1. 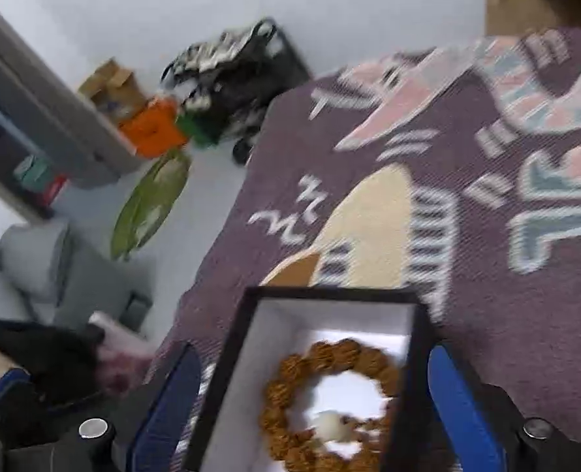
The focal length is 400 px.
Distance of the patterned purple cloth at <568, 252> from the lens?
0.19 m
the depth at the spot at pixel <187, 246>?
1.73 m
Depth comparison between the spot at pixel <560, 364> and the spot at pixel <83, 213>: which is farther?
the spot at pixel <83, 213>
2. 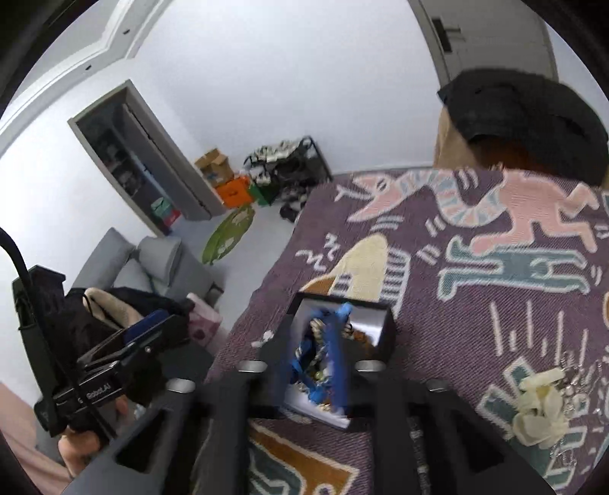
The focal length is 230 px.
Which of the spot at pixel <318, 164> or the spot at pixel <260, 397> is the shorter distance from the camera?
the spot at pixel <260, 397>
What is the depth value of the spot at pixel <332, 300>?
0.23 m
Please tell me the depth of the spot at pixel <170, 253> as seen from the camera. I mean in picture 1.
1.77 m
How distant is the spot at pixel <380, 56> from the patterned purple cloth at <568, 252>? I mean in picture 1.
1.67 m
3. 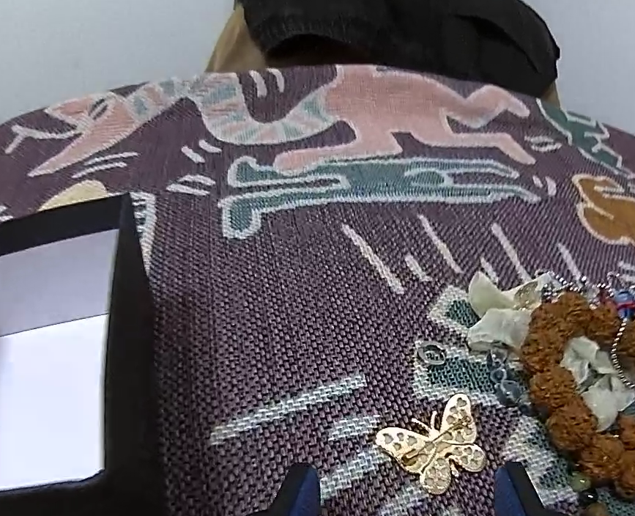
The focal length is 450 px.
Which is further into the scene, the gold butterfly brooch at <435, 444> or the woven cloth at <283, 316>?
the woven cloth
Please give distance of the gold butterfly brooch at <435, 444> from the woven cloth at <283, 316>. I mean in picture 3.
0.09 m
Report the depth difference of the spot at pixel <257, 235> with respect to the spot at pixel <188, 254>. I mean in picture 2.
0.56 m
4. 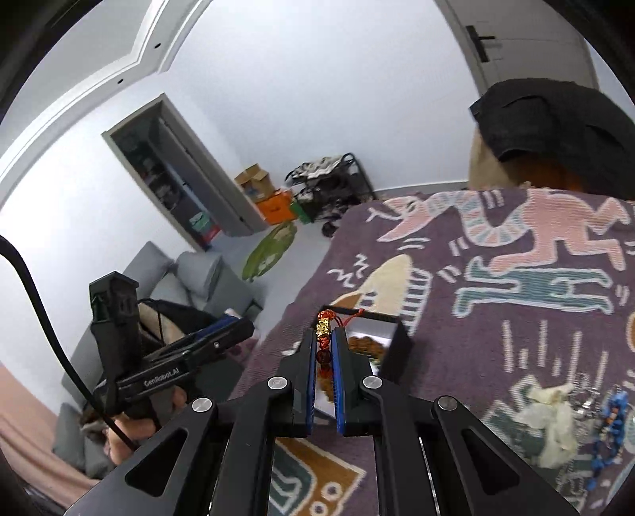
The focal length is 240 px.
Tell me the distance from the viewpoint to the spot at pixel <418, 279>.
0.32 m
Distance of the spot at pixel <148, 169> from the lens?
2.71 m
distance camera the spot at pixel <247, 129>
1.91 m
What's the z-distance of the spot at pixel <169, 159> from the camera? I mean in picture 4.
2.35 m
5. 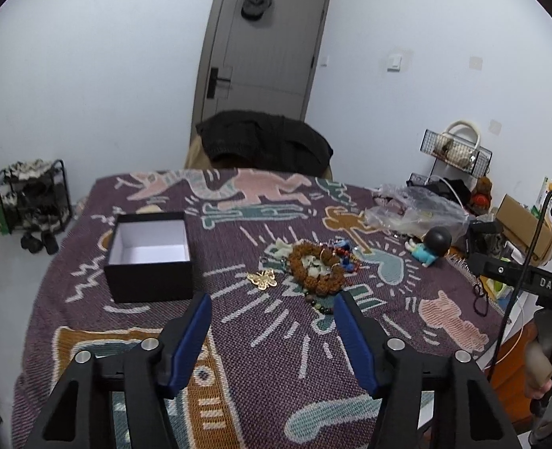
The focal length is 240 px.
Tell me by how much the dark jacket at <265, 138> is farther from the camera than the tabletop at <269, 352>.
0.57 m
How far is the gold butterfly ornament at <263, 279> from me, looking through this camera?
0.33 m
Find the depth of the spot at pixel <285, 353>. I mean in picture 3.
0.18 m
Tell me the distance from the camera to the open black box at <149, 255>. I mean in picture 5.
0.32 m
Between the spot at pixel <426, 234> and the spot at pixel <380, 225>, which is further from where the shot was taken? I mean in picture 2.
the spot at pixel <380, 225>
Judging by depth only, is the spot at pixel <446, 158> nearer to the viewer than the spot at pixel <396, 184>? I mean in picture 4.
yes
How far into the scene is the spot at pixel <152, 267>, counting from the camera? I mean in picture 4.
1.66 m
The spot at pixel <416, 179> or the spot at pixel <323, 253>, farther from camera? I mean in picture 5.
the spot at pixel <416, 179>
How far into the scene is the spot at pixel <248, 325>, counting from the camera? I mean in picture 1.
0.23 m
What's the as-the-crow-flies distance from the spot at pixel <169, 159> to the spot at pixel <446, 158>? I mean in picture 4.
2.97 m
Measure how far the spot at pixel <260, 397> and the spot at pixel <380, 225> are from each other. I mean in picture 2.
0.32 m
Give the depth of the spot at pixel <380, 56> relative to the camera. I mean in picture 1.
1.64 m
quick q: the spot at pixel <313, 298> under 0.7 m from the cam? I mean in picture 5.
yes
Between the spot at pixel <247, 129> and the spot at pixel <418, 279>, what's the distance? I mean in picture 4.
2.23 m
